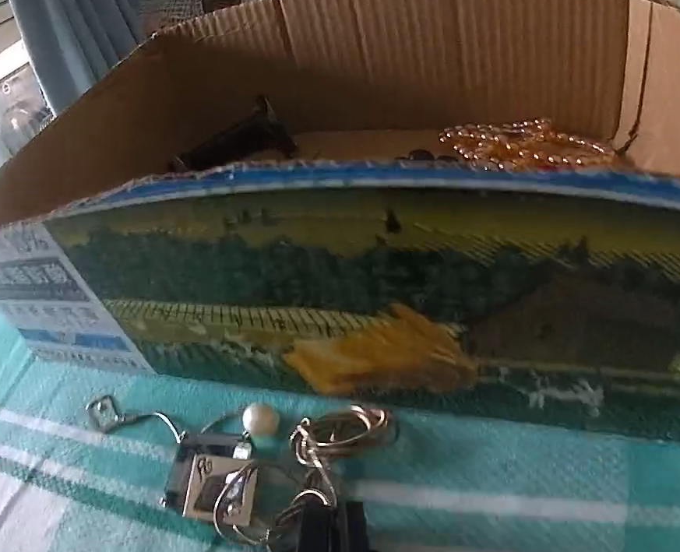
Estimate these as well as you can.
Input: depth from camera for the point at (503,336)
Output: about 10.7 centimetres
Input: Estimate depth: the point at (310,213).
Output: about 9.7 centimetres
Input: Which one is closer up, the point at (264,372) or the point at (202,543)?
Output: the point at (202,543)
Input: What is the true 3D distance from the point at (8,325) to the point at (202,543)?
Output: about 20.2 centimetres
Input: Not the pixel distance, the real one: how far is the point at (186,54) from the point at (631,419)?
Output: about 30.9 centimetres
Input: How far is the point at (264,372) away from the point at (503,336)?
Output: about 7.6 centimetres
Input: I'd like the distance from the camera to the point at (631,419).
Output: about 11.2 centimetres
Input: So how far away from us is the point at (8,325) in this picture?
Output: about 23.5 centimetres
